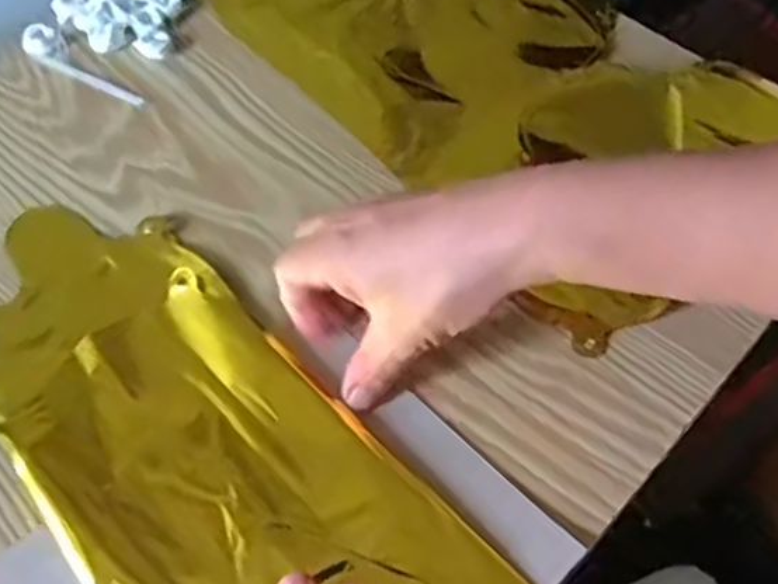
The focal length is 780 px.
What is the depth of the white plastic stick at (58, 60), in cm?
47.2
